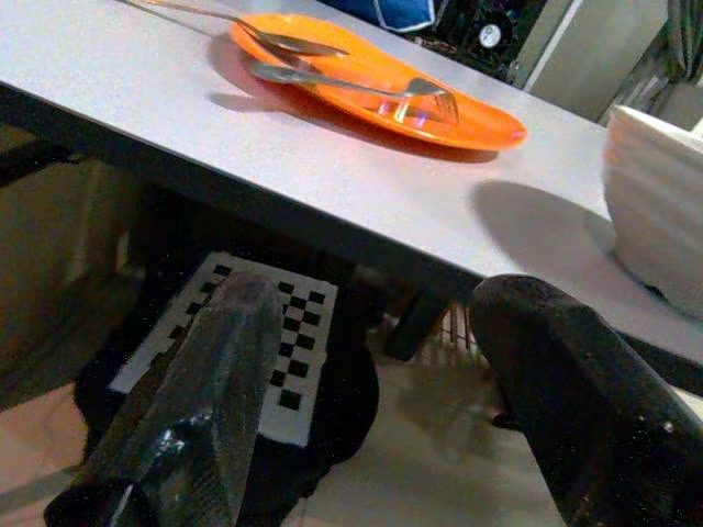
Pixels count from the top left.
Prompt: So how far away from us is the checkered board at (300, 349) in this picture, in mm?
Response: Somewhere near 783 mm.

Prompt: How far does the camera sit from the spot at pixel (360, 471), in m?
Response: Looks like 0.891 m.

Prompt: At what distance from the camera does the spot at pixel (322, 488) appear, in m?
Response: 0.834 m or so.

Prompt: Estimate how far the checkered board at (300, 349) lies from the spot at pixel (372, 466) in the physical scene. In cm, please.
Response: Estimated: 32.6 cm.

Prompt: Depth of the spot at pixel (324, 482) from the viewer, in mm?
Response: Looks like 845 mm.

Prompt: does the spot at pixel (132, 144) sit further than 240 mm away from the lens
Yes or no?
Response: no

